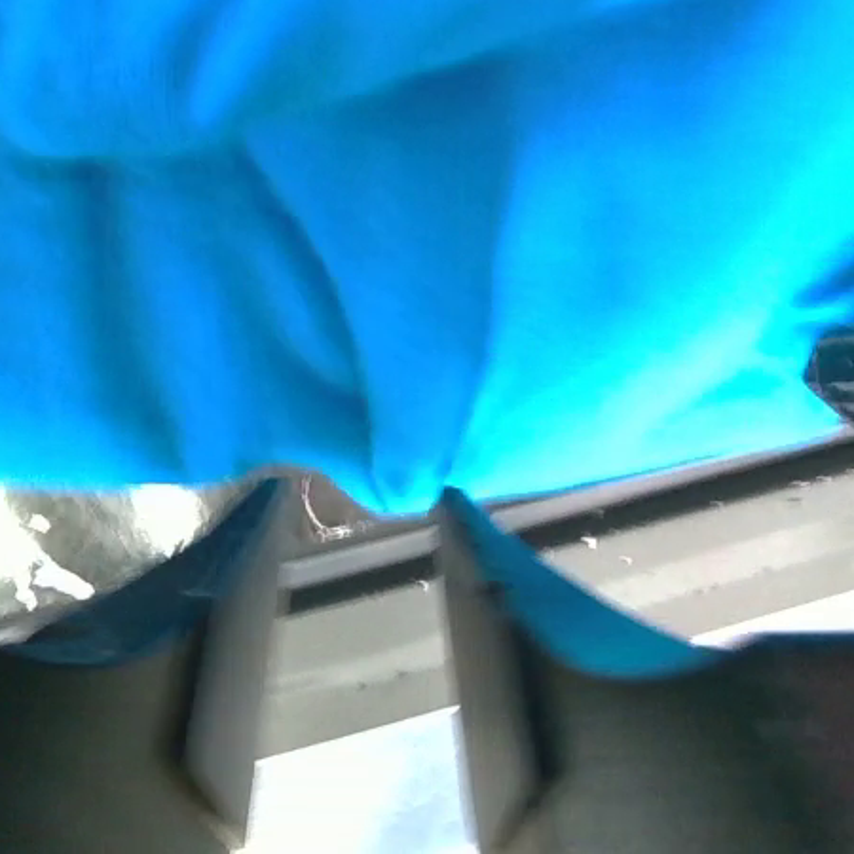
Question: Tell me how far the end effector's fingertips are from the blue cloth @ [492, 219]. (in centimeters)
Answer: Approximately 6.4 cm

